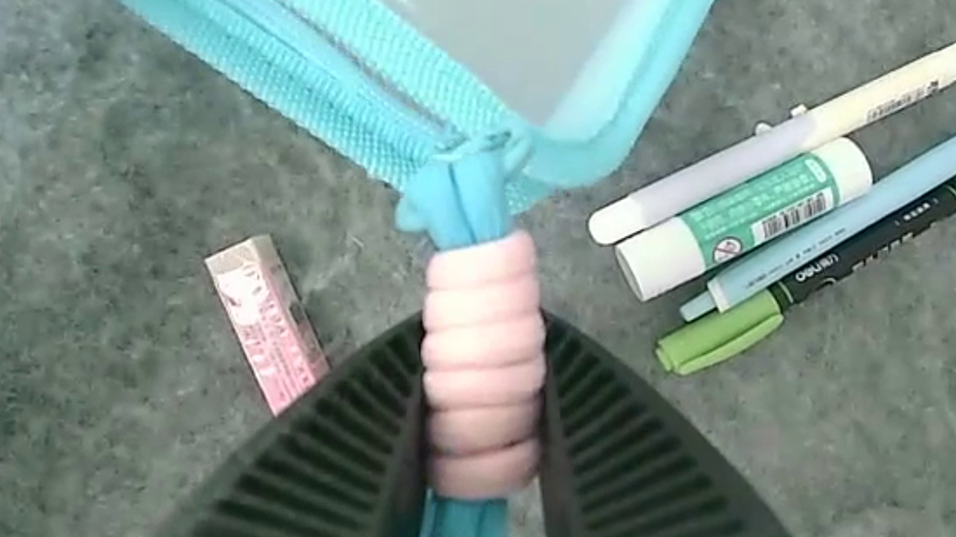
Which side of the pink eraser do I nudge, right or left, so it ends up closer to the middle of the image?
Left.
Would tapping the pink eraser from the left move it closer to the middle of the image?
Yes.
